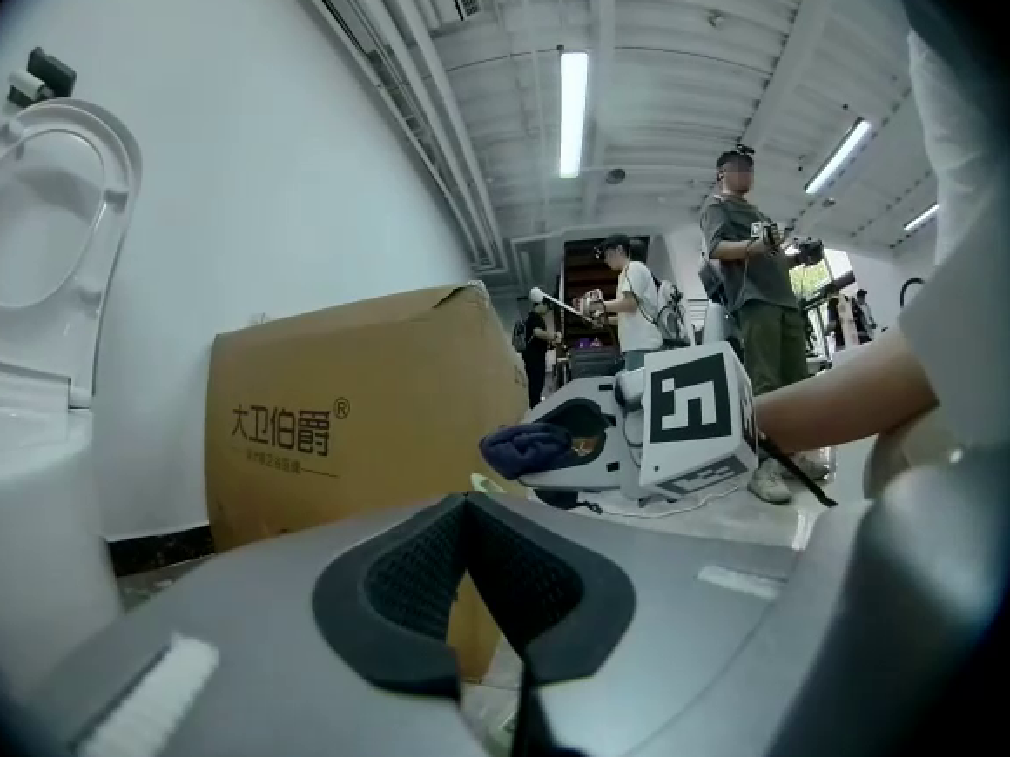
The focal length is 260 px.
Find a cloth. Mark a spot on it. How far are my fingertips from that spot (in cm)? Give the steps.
Where the fingertips would meet: pixel (485, 485), depth ≈ 11.0 cm
Cloth: pixel (538, 441), depth ≈ 22.4 cm
Ahead = object depth - fingertip depth = 22.4 - 11.0 = 11.4 cm
Right of the fingertips ≈ 5.5 cm
Down from the fingertips ≈ 1.4 cm
Distance = √(ahead² + right² + down²) = √(11.4² + 5.5² + 1.4²) = 12.7 cm
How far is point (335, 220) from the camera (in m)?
1.079
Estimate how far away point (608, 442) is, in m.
0.191
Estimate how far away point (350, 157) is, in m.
1.143
